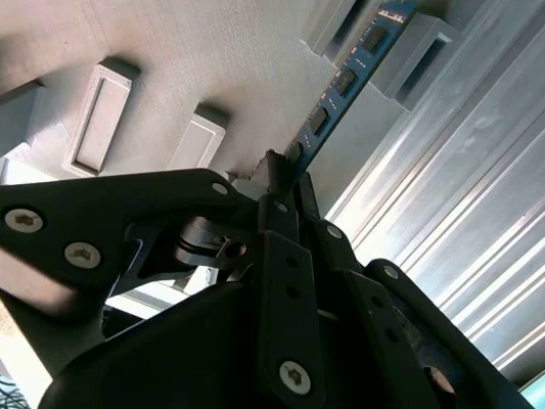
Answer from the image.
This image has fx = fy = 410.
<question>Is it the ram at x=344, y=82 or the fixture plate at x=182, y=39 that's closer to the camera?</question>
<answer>The ram</answer>
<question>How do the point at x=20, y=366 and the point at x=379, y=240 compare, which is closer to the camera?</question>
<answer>The point at x=20, y=366</answer>
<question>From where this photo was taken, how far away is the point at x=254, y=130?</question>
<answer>20.4 centimetres</answer>
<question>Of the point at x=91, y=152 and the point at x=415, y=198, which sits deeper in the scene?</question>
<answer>The point at x=415, y=198</answer>
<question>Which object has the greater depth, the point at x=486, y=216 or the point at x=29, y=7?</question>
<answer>The point at x=486, y=216</answer>
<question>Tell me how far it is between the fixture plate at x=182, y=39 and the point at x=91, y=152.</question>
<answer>7.2 centimetres</answer>
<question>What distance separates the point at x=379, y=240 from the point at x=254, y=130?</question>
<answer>10.4 centimetres</answer>
